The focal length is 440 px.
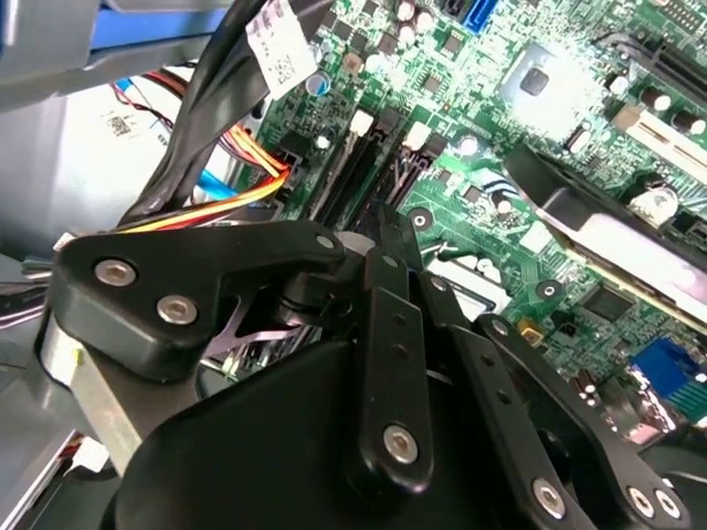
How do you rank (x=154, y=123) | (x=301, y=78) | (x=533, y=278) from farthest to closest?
(x=533, y=278) > (x=154, y=123) > (x=301, y=78)

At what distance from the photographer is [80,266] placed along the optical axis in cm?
7.2

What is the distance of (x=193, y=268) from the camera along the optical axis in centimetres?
8.6

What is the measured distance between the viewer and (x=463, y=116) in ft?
0.58

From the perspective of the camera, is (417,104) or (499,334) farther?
(417,104)

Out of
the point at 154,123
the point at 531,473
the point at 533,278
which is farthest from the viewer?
the point at 533,278

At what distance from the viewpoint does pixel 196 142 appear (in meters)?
0.12

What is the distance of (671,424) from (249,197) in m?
0.23

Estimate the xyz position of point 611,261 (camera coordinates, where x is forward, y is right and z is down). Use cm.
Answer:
(12.5, 7.5, 0.0)

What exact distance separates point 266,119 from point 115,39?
9.8cm

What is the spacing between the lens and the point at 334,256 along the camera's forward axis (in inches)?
4.55

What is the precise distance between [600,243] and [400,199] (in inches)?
3.38

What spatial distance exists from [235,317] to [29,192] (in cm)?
19.5

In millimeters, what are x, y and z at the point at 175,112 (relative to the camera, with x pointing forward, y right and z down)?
(144, -58, -49)

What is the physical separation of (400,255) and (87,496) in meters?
0.24

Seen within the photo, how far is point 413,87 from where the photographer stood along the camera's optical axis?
0.17 metres

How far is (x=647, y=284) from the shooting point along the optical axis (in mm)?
128

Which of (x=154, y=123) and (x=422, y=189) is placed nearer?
(x=154, y=123)

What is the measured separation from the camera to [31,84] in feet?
0.22

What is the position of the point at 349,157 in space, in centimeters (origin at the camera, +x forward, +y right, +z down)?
(17.3, -0.1, -4.1)

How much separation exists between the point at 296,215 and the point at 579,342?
162 mm

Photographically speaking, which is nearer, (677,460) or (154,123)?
(154,123)

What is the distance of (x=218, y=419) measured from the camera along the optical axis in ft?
0.21
